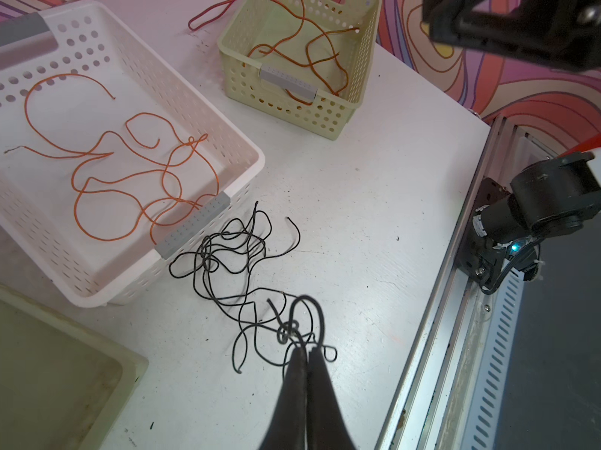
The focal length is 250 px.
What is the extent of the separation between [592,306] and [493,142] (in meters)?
0.321

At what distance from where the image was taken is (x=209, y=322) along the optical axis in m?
0.286

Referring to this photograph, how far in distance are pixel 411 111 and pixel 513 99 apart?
0.819 ft

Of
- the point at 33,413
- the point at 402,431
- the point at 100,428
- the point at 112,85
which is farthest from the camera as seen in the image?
the point at 112,85

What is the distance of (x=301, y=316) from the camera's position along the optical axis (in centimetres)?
31.1

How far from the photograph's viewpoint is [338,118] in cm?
37.3

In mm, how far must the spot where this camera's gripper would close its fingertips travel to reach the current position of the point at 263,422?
226

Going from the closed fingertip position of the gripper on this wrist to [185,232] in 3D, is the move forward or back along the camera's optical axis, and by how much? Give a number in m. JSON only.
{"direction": "forward", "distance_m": 0.140}

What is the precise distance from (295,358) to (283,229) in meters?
0.264

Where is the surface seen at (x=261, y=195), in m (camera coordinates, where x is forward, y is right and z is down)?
(0.357, -0.055, -0.039)

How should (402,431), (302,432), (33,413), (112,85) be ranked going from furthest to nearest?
(112,85) → (402,431) → (33,413) → (302,432)

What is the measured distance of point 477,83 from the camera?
553 millimetres

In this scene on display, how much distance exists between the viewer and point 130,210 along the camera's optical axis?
30.6 centimetres

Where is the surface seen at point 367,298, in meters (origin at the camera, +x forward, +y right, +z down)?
(0.339, 0.091, 0.092)

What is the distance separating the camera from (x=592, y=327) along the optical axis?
401 millimetres

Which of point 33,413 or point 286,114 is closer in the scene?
point 33,413

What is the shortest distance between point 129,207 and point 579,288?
2.317 ft

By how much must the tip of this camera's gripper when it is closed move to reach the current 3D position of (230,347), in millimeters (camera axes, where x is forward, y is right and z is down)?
(188, -78, 77)

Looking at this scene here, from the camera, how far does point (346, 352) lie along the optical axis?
12.14 inches

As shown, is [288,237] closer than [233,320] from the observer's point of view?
No

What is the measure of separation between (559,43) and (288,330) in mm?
300

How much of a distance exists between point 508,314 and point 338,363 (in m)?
0.279

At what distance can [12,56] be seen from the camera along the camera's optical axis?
28.3 cm

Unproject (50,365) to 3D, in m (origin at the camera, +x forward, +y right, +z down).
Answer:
(0.241, -0.233, 0.123)

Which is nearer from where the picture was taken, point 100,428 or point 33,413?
point 100,428

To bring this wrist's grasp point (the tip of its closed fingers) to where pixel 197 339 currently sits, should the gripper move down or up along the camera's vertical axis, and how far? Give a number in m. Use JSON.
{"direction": "down", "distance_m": 0.068}

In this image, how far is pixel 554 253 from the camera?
44.4cm
